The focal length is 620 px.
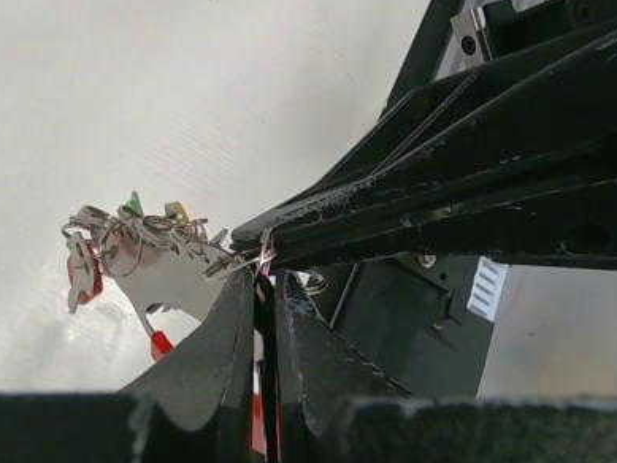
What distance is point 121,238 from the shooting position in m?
0.190

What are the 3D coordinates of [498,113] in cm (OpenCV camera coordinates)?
(4.1, -2.5, 13.5)

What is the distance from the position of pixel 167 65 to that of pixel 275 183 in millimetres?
126

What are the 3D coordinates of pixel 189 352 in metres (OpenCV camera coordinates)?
(-0.018, 0.018, 0.093)

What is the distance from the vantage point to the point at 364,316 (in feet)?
1.598

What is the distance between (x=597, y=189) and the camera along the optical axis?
0.132 metres

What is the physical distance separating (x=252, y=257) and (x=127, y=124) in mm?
332

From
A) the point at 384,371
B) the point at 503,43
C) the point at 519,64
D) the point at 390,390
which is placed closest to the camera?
the point at 390,390

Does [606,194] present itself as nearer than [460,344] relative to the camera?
Yes

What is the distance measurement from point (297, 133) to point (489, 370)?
0.250m

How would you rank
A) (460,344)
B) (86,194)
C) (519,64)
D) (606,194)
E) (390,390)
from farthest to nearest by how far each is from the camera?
(460,344) > (86,194) > (519,64) > (606,194) > (390,390)

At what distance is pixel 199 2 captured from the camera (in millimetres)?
512

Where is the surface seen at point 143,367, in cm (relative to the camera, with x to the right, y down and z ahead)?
(-11.0, 9.0, 41.2)

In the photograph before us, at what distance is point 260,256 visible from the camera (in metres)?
0.156

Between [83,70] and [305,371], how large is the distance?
427 mm

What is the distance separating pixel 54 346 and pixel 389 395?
36.3 centimetres

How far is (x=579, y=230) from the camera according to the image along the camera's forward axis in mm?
136

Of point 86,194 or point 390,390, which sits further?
point 86,194

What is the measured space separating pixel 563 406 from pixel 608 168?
110mm

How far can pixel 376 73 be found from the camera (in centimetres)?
56.9

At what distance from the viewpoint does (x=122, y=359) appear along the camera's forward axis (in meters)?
0.407

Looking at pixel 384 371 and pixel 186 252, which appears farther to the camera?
pixel 384 371

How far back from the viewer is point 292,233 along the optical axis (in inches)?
6.09
